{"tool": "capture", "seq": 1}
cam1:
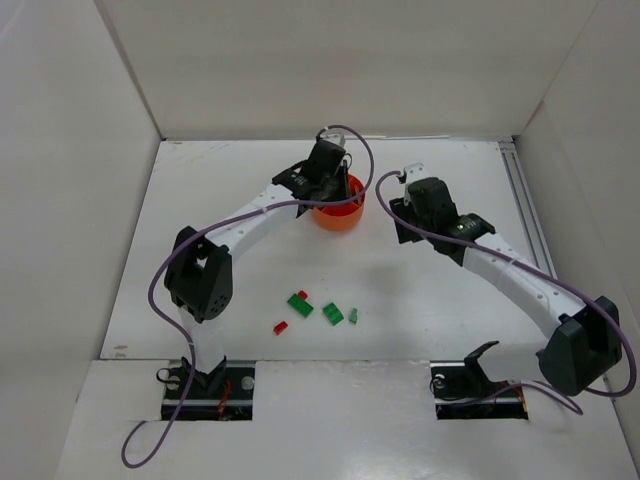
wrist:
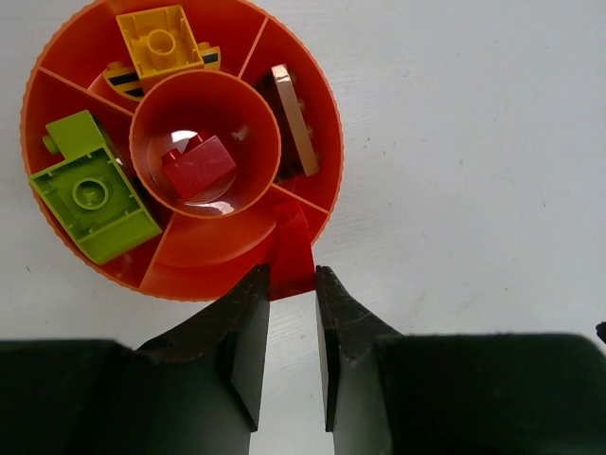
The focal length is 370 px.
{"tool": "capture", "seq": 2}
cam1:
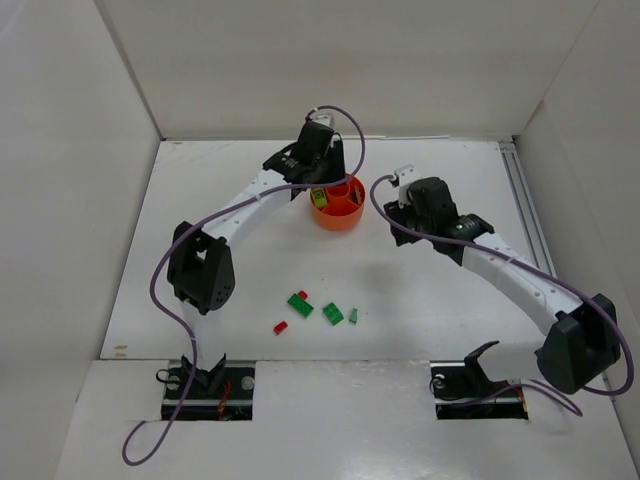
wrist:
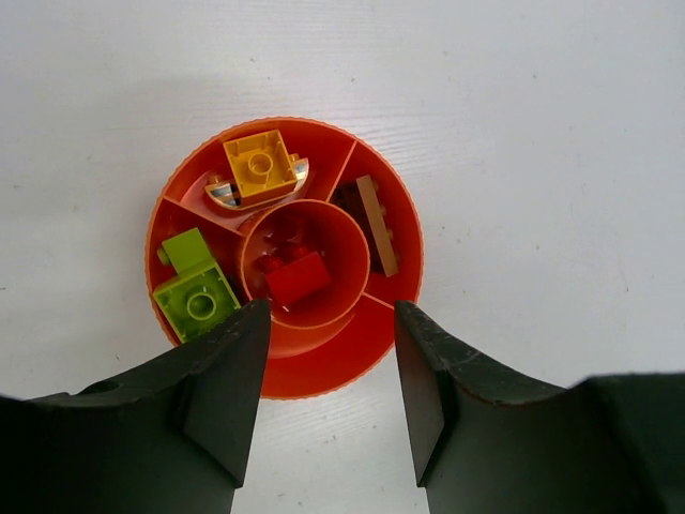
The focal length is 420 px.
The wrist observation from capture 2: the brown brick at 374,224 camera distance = 0.253 m.
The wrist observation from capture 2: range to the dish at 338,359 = 0.263 m.
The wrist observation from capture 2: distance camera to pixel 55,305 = 0.270 m.
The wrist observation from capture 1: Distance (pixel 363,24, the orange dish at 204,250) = 0.221 m.
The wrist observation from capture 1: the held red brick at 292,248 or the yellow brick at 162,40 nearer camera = The held red brick.
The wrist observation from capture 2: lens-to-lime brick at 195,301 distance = 0.199 m.
